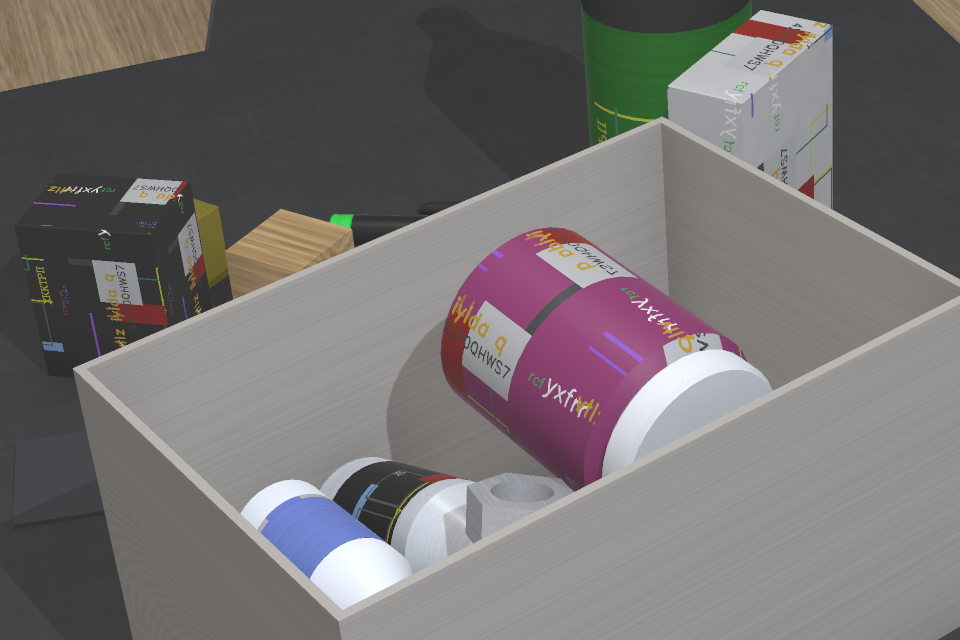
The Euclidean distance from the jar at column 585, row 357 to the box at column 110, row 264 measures 365 mm.
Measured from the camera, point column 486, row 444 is 1050 mm away.
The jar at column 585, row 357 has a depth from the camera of 870 mm.
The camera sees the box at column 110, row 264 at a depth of 1152 mm.
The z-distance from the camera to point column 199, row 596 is 877 mm.
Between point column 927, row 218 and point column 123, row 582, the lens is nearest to point column 123, row 582.
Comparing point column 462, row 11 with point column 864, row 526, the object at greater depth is point column 462, row 11.
